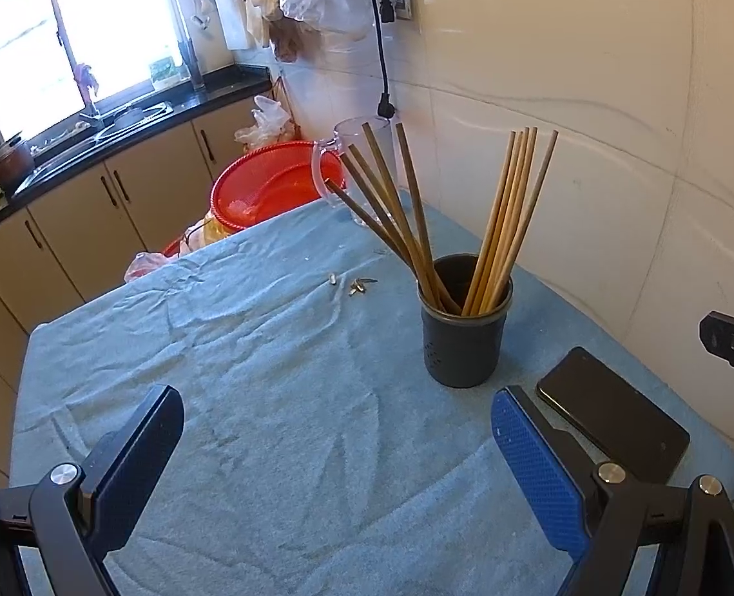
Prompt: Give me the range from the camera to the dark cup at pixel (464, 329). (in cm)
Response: 30.8 cm

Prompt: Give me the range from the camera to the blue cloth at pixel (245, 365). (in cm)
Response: 42.1 cm

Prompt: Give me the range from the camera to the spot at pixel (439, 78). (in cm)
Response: 59.5 cm

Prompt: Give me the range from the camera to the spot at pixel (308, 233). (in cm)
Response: 60.0 cm

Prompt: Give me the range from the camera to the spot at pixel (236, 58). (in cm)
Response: 159.3 cm

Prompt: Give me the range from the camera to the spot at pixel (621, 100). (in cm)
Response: 33.9 cm

